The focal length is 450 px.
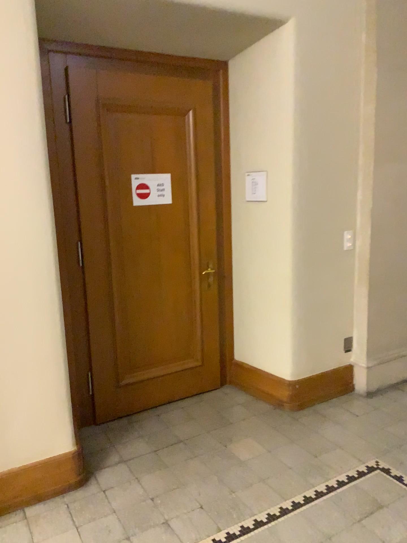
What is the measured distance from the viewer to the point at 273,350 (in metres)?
3.37

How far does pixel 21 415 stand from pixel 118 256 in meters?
1.19

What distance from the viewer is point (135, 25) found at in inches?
104

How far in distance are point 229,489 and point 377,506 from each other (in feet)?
2.51

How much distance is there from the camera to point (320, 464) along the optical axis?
2.64m

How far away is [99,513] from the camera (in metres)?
2.31

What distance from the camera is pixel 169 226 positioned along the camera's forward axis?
3281 mm

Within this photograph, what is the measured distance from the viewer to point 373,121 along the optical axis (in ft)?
10.6

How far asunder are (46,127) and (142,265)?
1206 millimetres

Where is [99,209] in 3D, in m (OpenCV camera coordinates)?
(-0.68, -0.37, 2.98)

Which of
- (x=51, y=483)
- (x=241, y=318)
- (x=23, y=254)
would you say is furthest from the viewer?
(x=241, y=318)

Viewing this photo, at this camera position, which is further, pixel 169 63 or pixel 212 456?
pixel 169 63

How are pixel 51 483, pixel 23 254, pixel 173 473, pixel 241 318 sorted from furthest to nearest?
pixel 241 318, pixel 173 473, pixel 51 483, pixel 23 254

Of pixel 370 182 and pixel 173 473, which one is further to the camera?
pixel 370 182

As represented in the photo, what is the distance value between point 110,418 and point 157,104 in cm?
223

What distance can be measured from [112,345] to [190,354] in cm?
66

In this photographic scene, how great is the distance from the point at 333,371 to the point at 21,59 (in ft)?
9.63

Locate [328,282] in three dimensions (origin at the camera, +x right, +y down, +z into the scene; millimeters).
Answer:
(946, 125, 3375)

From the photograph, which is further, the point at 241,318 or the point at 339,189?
the point at 241,318

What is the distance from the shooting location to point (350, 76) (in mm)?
3207

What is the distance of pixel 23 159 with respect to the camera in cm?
221

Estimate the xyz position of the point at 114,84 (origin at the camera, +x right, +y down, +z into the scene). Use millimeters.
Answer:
(-573, -1173, 2918)

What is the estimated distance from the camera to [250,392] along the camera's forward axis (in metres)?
3.58
